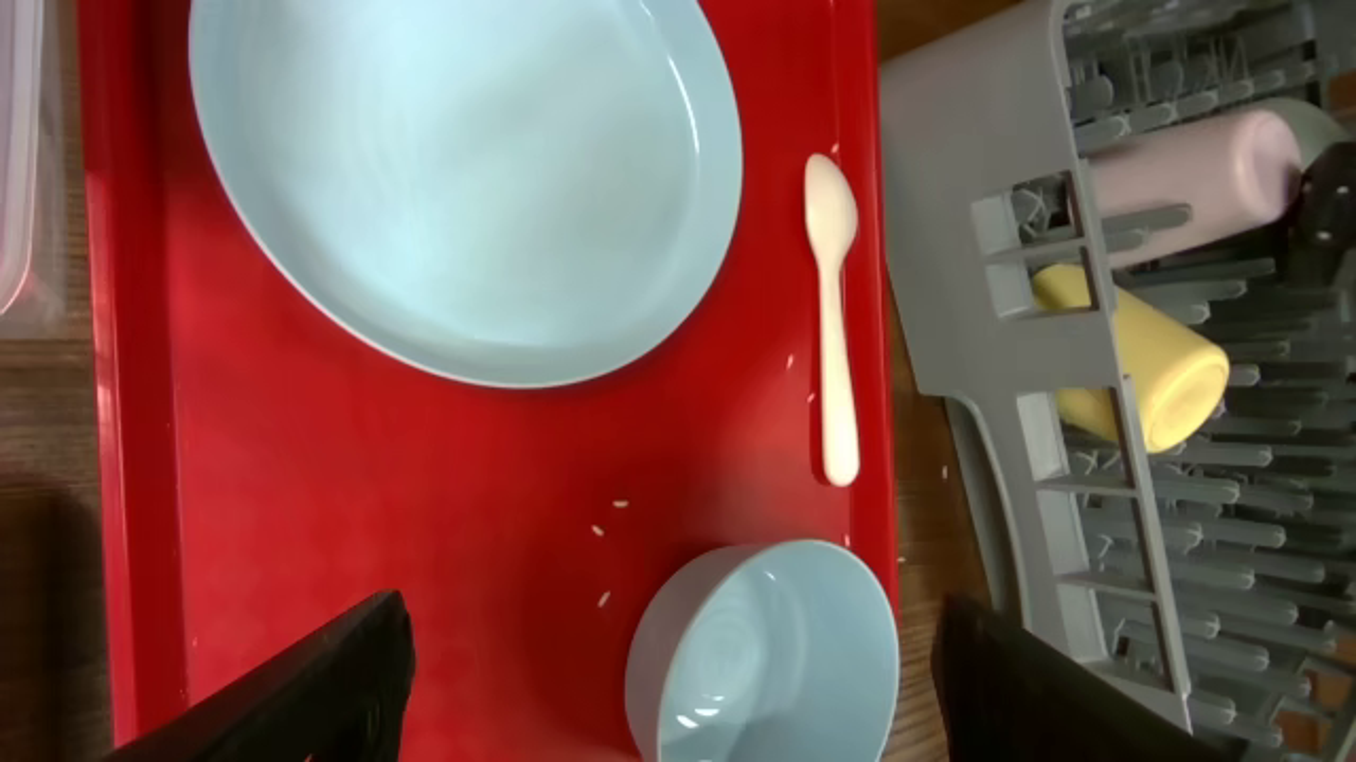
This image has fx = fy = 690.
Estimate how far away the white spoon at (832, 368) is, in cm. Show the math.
Real size: about 15.4 cm
Edges: (831, 161), (833, 483)
Size in the image = sqrt((833 - 831)^2 + (483 - 161)^2) = 322 px
Distance from the camera = focal length * real size / size in the image = 690 * 15.4 / 322 = 33.0 cm
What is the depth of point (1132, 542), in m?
0.290
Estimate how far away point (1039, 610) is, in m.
0.324
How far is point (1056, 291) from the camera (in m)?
0.318
